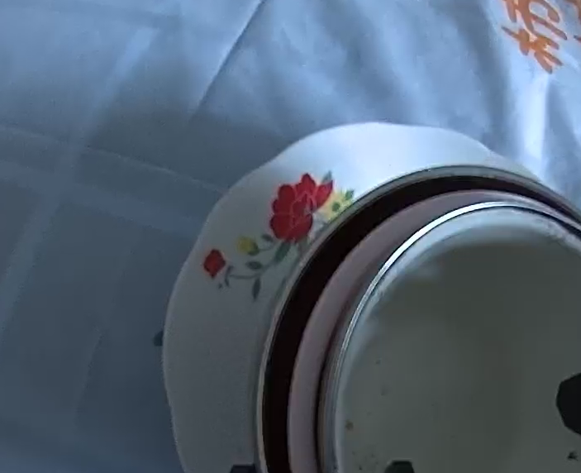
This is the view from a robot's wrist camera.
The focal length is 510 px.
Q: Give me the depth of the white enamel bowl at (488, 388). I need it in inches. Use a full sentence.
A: The estimated depth of the white enamel bowl at (488, 388) from the camera is 5.8 in.
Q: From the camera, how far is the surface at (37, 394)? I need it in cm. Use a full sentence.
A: The z-distance from the camera to the surface at (37, 394) is 17.5 cm.
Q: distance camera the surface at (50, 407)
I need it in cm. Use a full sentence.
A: From the viewpoint of this photo, the surface at (50, 407) is 17.4 cm away.
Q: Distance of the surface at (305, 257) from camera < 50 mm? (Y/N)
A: N.
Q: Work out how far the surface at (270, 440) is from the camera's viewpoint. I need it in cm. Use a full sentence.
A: The distance between the lens and the surface at (270, 440) is 9.7 cm.
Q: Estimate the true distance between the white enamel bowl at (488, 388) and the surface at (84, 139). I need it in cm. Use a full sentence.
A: The actual distance between the white enamel bowl at (488, 388) and the surface at (84, 139) is close to 19.6 cm.
